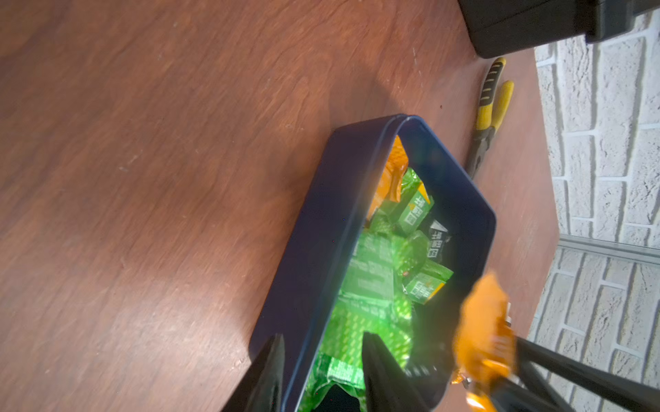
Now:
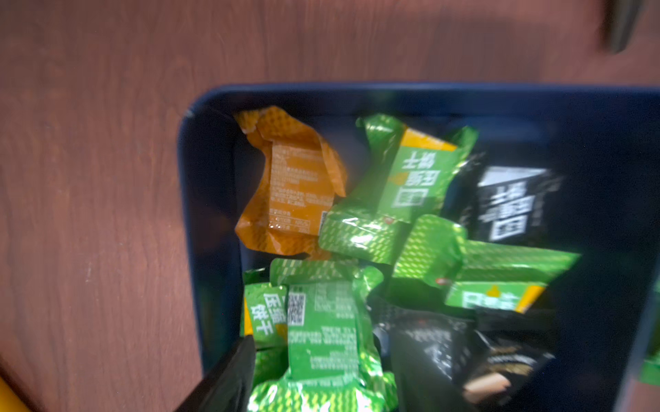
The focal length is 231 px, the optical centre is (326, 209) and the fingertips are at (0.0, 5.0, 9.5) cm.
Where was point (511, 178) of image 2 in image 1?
[439, 228]
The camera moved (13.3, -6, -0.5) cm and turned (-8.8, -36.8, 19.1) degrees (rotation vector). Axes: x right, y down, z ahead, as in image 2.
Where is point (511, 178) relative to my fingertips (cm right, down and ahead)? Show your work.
Same point in image 1: (439, 228)
Lens distortion: small
Corrected for the turn = (439, 228) rotated by (8.8, 36.8, -19.1) degrees = (771, 74)
Disparity in x = 771 - 511 = 260 px
Pixels from centre = 771 - 326 = 445 px
Depth = (focal length * move right - pixels from centre * move ahead) / disparity = (231 * 13.3 - 445 * (-0.5)) / 260 = (3072.3 - (-222.5)) / 260 = 3294.8 / 260 = 12.7 cm
Right of the camera = (x - centre x) * depth / focal length = (511 - 326) * 12.7 / 231 = 10.2 cm
Down from the camera = (y - centre y) * depth / focal length = (178 - 209) * 12.7 / 231 = -1.7 cm
Offset = (right, down, depth) - fingertips = (10.2, -1.7, 12.7) - (0.0, 5.0, 9.5) = (10.2, -6.7, 3.2) cm
Would closing now pinch that exact spot? no
